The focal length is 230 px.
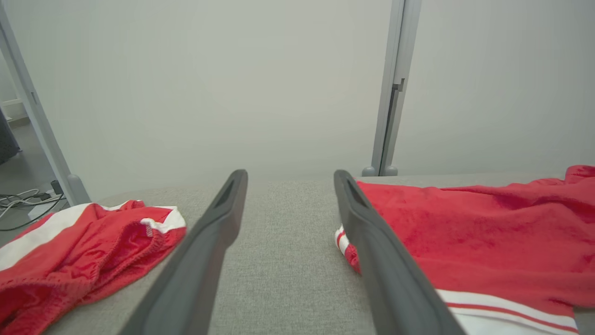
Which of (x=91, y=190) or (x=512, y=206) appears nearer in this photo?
(x=512, y=206)

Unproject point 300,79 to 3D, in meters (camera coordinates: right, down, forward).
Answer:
(0.005, -0.216, 0.597)

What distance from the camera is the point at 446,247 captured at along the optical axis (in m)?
0.235

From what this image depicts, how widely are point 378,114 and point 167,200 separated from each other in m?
0.555

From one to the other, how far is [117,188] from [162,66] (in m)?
0.442

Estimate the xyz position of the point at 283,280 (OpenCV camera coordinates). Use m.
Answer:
(-0.015, 0.116, 0.221)

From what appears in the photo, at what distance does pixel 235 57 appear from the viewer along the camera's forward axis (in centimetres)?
57.2

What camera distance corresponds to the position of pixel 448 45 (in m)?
0.565

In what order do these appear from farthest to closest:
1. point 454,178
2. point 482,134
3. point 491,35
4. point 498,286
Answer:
point 482,134
point 491,35
point 454,178
point 498,286

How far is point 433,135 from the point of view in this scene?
66.9 cm

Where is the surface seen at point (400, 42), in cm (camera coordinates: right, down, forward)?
(25.7, -30.0, 56.7)

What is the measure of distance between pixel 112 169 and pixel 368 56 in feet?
2.723

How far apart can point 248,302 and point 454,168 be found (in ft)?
2.483

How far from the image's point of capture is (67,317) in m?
0.190

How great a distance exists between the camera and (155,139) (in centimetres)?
66.2

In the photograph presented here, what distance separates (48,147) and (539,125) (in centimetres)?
152.8

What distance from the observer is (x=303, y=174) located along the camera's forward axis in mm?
711

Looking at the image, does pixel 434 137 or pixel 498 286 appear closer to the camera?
pixel 498 286

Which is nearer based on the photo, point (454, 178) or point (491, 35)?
point (454, 178)

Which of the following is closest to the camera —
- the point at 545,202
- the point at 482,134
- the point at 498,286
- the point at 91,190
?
the point at 498,286

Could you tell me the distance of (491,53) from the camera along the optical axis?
572mm

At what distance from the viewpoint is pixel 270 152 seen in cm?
68.6

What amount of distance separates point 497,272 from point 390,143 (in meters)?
0.520
